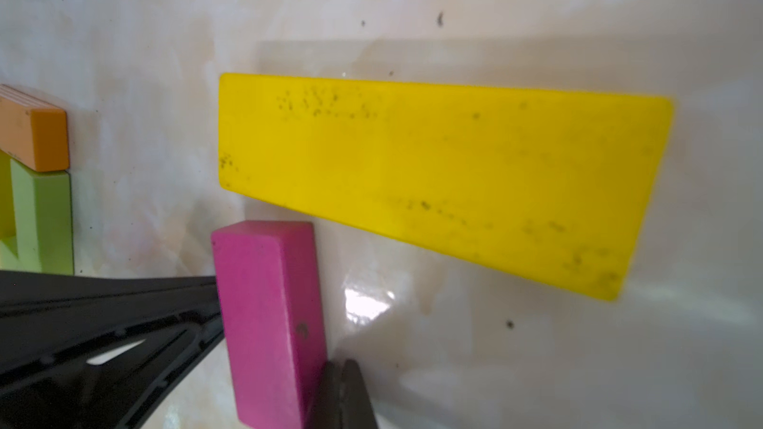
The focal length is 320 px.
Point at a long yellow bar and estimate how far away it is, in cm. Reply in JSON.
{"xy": [438, 181], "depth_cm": 6.2}
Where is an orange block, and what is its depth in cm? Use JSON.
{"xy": [17, 126], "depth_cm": 15.9}
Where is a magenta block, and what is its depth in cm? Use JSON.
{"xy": [267, 324], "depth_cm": 8.9}
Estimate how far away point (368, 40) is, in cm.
8.1
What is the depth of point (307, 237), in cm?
9.3
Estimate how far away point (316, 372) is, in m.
0.093
